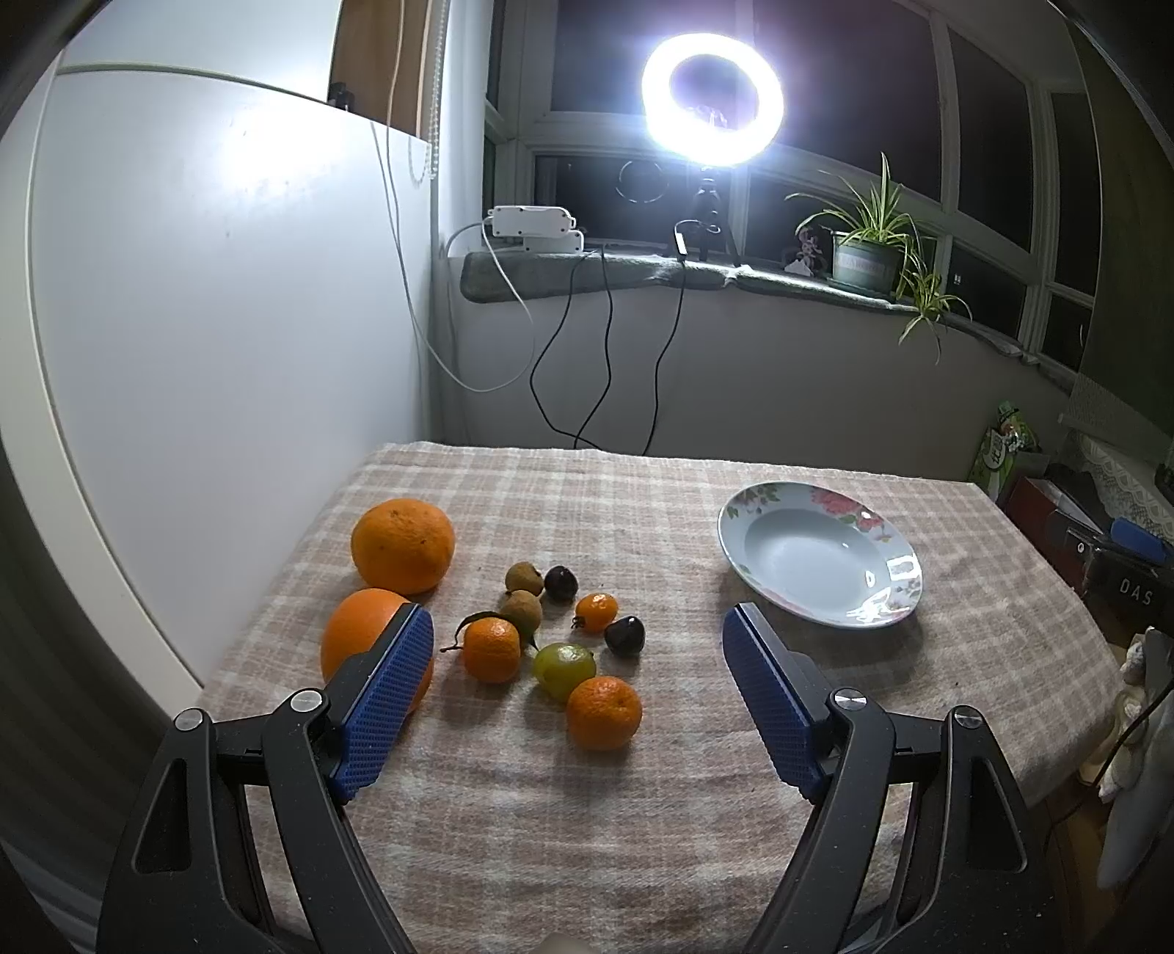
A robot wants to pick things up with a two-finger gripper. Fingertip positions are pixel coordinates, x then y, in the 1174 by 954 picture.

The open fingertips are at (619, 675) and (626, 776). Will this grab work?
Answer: Yes

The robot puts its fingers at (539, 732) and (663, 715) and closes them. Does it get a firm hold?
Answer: Yes

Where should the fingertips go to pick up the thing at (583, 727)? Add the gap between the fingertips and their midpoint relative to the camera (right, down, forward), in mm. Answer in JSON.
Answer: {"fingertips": [[547, 715], [658, 729]], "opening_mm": 59, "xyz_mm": [13, 122, 212]}

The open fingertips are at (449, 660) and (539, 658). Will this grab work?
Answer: Yes

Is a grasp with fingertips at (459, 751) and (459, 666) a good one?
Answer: No

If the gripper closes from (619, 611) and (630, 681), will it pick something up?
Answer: No

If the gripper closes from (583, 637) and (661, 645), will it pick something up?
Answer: Yes

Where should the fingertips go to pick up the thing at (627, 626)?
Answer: [[569, 644], [674, 638]]

